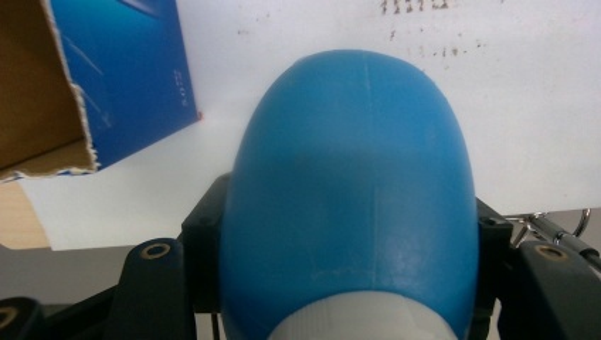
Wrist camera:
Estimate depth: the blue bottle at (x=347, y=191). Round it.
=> 7 cm
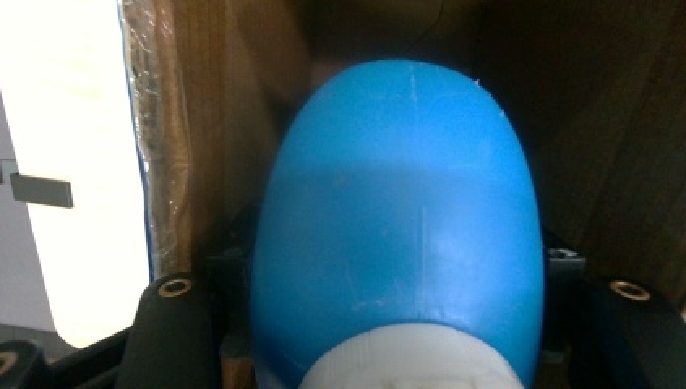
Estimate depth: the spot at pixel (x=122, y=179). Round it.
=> 25 cm
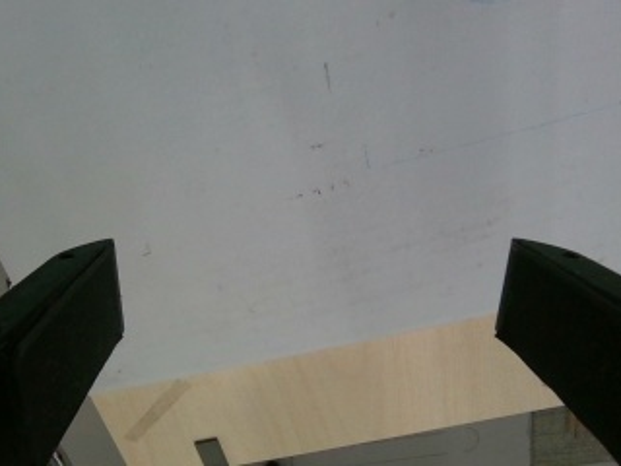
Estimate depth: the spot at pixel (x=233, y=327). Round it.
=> 29 cm
